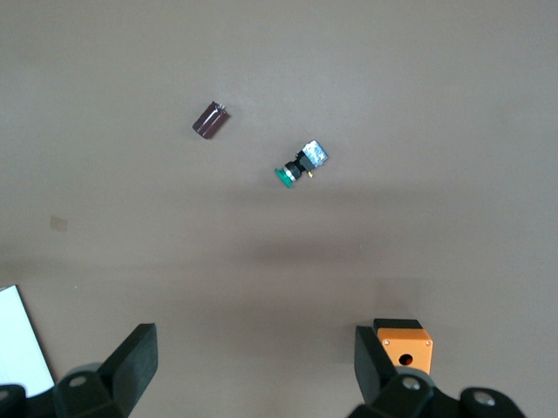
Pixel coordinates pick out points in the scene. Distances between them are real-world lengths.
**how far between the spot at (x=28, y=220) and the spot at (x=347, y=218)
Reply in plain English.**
Straight-line distance, the spot at (x=28, y=220) to the spot at (x=347, y=218): 539 mm.

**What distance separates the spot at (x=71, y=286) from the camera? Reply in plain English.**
In this image, the depth of the spot at (x=71, y=286) is roughly 592 mm.

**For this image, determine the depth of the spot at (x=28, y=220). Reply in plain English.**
From where the picture was taken, the spot at (x=28, y=220) is about 571 mm away.

